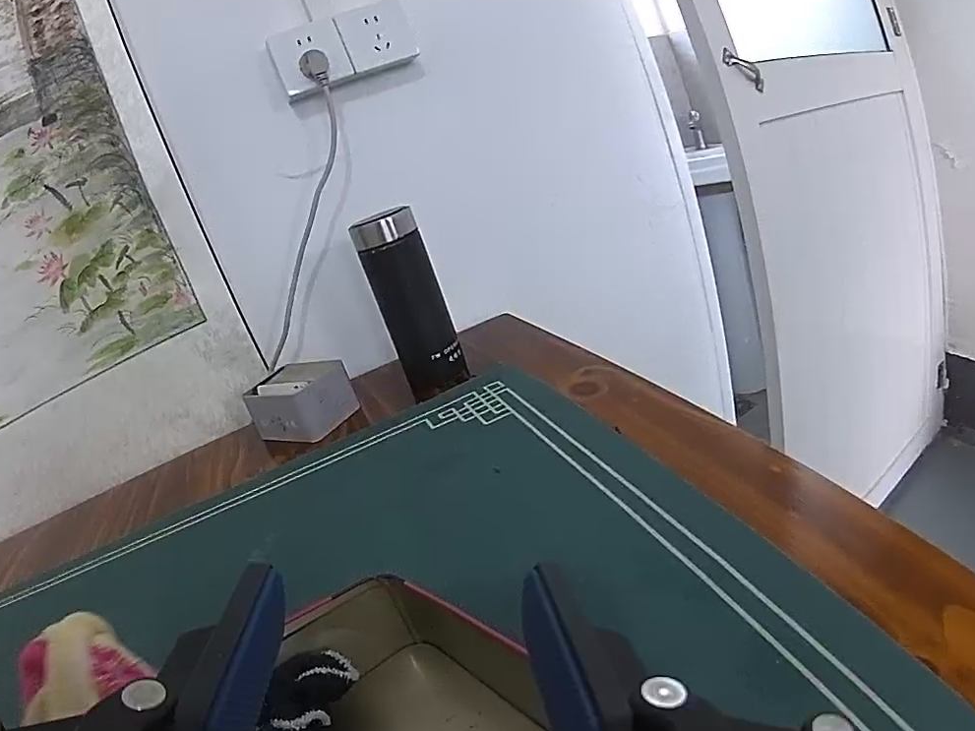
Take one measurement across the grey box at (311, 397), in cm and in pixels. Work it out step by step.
True span ≈ 12.3 cm
Edges: (254, 425), (350, 380)
Span in pixels = sqrt((350 - 254)^2 + (425 - 380)^2) = 106 px
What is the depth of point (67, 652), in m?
0.135
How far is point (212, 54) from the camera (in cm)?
61.2
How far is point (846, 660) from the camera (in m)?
0.199
